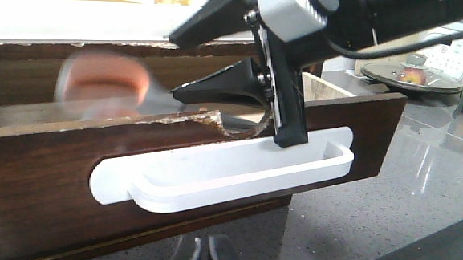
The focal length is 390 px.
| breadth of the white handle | 3.7cm |
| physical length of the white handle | 17.9cm |
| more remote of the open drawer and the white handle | the white handle |
